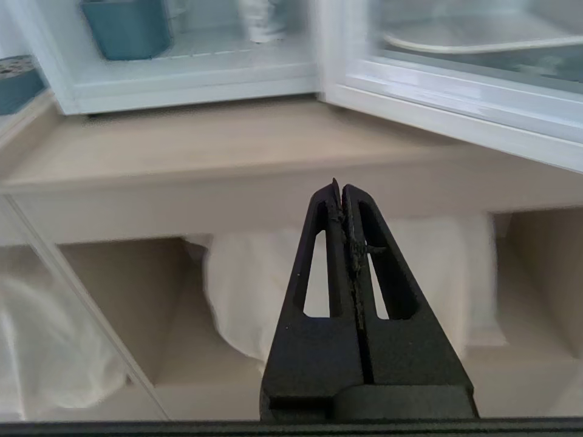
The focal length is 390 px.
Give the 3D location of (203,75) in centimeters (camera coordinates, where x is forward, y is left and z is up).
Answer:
(50.8, 11.2, 18.2)

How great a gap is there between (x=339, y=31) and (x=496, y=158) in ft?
0.712

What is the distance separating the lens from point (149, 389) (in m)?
0.779

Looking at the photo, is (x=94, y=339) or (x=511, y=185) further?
(x=94, y=339)

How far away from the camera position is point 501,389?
779mm

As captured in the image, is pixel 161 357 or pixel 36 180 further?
pixel 161 357

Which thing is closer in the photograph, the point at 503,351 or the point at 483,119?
the point at 483,119

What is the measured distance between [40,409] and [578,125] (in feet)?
3.214

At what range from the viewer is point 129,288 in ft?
2.347

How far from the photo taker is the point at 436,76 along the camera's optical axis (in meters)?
0.392

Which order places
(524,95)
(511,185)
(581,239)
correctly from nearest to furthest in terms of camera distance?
1. (524,95)
2. (511,185)
3. (581,239)

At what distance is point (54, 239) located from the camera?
52.4cm

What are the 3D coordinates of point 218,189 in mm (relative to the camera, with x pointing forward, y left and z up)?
(453, 82, 33)

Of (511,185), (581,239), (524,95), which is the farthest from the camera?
(581,239)

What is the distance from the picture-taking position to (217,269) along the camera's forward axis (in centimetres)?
68.5

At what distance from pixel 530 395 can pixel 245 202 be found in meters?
0.749

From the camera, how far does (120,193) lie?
460 mm

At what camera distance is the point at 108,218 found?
489 mm

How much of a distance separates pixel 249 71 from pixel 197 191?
0.562 feet

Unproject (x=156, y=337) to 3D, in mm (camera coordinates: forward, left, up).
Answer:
(802, 269, -238)

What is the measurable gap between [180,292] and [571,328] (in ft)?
2.683

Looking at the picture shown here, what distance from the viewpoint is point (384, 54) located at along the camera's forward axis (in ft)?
1.425

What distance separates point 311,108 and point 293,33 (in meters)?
0.146
